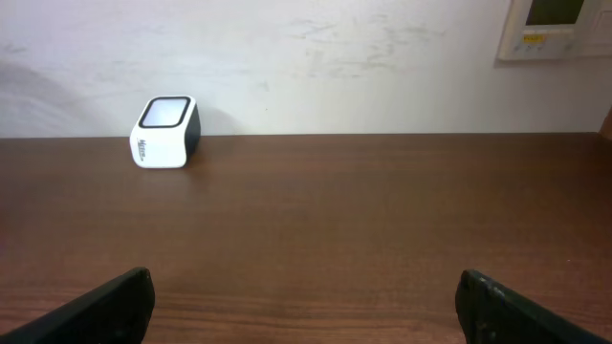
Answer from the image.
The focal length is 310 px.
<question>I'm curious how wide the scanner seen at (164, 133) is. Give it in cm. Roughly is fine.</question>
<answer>12 centimeters</answer>
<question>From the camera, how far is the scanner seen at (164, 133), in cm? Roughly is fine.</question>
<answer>50 centimeters</answer>
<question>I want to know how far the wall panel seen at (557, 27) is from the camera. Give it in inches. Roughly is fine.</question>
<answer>20 inches</answer>
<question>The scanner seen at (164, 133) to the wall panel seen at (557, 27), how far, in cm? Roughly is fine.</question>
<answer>68 centimeters</answer>
